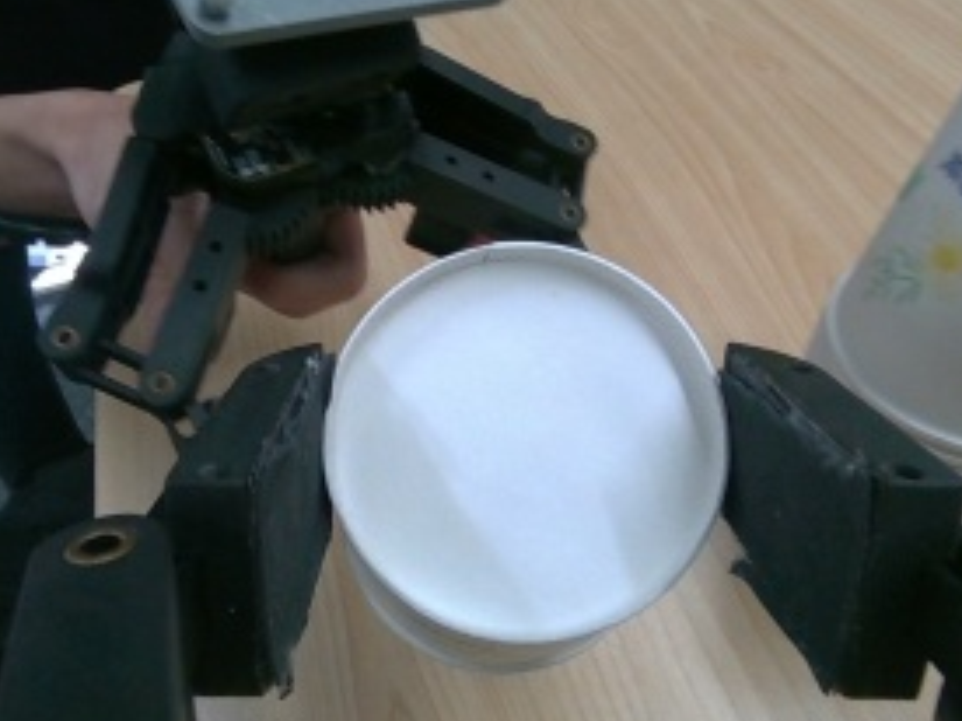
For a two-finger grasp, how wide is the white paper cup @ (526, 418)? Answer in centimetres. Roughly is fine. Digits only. 5
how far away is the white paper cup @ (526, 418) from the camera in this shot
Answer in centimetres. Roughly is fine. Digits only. 10
